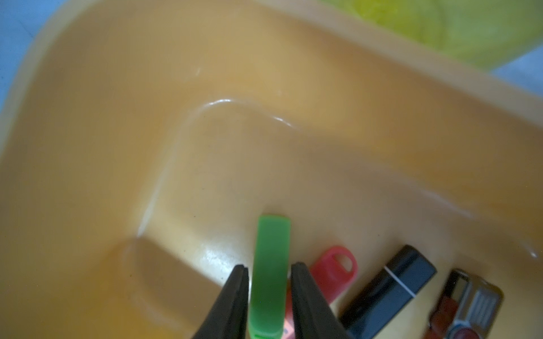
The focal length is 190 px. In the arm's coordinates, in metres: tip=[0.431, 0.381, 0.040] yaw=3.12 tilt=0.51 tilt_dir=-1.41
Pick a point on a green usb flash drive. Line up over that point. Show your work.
Green usb flash drive: pixel (270, 264)
Spot straight below the gripper: (269, 274)
Error right in the image ~ 0.000 m
Error up in the image ~ 0.006 m
Image right, in the arm's axes = (cos(yaw), sin(yaw)) = (cos(3.12), sin(3.12)) = (-1.000, 0.022)
Image up, in the arm's axes = (-sin(yaw), cos(yaw)) = (-0.022, -1.000)
Move = error right * image right + error up * image up = 0.000 * (-1.000, 0.022) + 0.006 * (-0.022, -1.000) = (0.000, -0.006) m
New position = tip + move = (0.431, 0.381) + (0.000, -0.006) = (0.431, 0.375) m
Length of the move = sqrt(0.000**2 + (-0.006)**2) = 0.006 m
Lined up already (within 0.02 m)? 0.006 < 0.02, so yes
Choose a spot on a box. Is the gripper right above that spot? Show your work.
Box: pixel (88, 88)
Spot straight below the gripper: (269, 274)
Error right in the image ~ -0.069 m
Error up in the image ~ 0.078 m
Image right, in the arm's axes = (cos(yaw), sin(yaw)) = (cos(3.12), sin(3.12)) = (-1.000, 0.022)
Image up, in the arm's axes = (-sin(yaw), cos(yaw)) = (-0.022, -1.000)
Move = error right * image right + error up * image up = -0.069 * (-1.000, 0.022) + 0.078 * (-0.022, -1.000) = (0.067, -0.080) m
New position = tip + move = (0.431, 0.381) + (0.067, -0.080) = (0.498, 0.301) m
Length of the move = sqrt(0.067**2 + (-0.080)**2) = 0.104 m
Lined up (within 0.02 m)? 0.104 >= 0.02, so no
